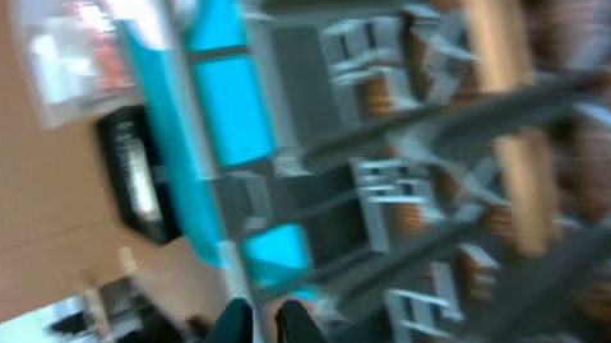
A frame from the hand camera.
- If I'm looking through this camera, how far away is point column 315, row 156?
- 14.2 centimetres
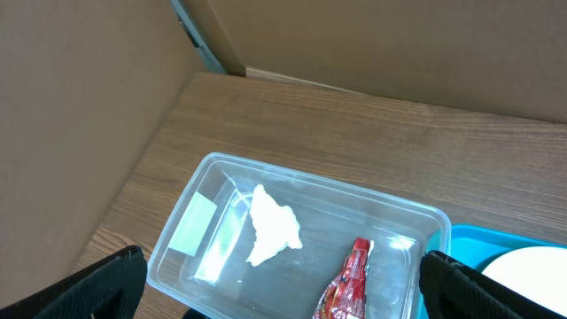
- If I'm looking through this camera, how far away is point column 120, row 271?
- 8.1 centimetres
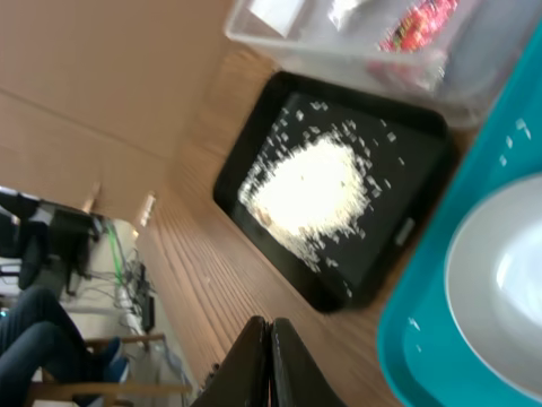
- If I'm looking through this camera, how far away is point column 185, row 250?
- 58.7 centimetres
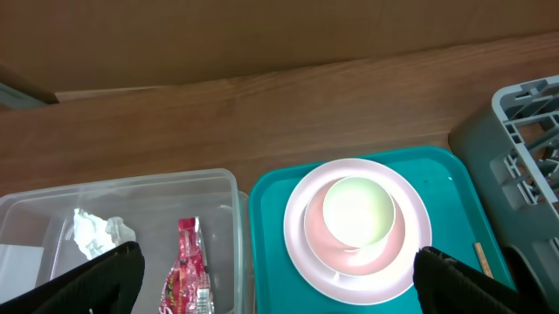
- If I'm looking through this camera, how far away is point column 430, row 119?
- 43.5 centimetres
